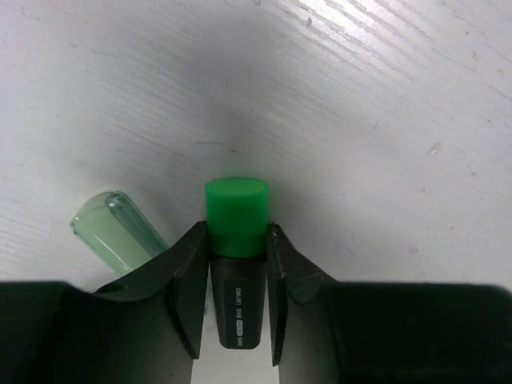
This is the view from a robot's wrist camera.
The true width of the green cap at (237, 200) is 2.5 cm.
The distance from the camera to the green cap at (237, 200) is 12.2 cm.
